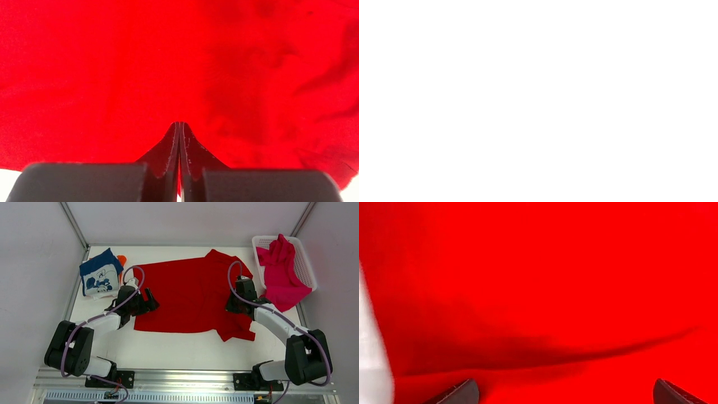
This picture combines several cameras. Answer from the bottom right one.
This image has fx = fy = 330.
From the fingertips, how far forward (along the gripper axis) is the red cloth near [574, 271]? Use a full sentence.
The approach-axis offset between the TCP and the red cloth near [574, 271] is 0.073 metres.
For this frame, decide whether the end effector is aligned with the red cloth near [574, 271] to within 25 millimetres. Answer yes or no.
yes
